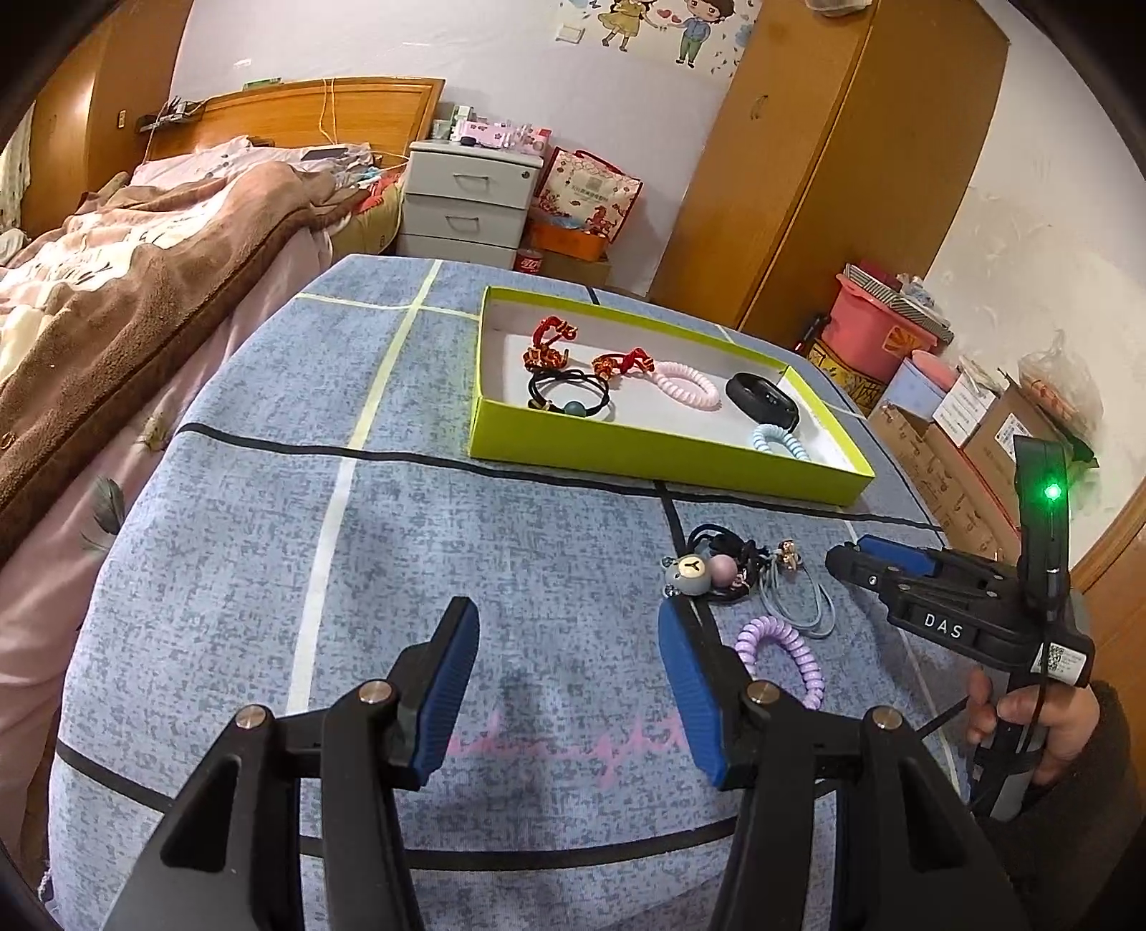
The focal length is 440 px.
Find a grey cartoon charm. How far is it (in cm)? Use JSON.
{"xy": [686, 576], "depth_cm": 18.0}
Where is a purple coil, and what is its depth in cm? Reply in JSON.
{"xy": [761, 628], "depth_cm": 17.3}
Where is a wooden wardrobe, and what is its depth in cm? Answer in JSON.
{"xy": [817, 202], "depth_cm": 79.8}
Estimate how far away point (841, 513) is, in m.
0.272
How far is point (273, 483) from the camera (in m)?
0.158
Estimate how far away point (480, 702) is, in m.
0.131
